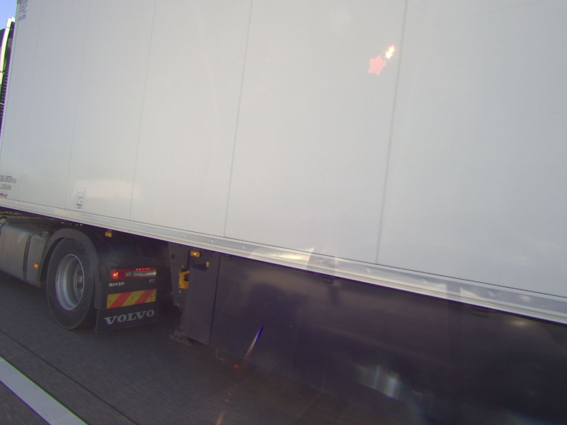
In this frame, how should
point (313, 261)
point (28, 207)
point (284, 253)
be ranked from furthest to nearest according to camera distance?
point (28, 207) > point (284, 253) > point (313, 261)

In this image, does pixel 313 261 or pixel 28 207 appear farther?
pixel 28 207

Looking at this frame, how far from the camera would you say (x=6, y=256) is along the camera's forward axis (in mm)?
5102

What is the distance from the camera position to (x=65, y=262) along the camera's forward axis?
13.5ft

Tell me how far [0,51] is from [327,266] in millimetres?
6561

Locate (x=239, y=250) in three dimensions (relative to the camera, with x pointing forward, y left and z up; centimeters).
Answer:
(254, 32, -26)

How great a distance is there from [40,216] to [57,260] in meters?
0.53

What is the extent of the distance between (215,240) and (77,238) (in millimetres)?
2710

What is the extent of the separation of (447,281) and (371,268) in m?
0.41

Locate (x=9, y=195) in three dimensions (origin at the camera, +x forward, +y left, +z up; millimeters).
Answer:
(5023, 3741, 224)

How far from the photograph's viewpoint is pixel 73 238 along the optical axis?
4.39 meters

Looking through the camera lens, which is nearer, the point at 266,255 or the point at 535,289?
the point at 535,289

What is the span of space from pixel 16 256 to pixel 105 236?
3.56 feet

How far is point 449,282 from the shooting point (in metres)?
1.72

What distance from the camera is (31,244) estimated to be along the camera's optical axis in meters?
4.64

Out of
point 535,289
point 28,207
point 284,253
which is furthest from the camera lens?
point 28,207

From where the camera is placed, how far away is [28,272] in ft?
15.3

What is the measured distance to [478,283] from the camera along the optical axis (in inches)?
67.1

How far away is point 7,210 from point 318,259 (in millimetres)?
4886

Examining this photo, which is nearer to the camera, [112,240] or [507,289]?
[507,289]

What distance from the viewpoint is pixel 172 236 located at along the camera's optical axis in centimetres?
295

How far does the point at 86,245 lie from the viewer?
4090 mm

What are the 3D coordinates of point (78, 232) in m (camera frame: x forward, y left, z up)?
(4.95, 2.80, -0.26)
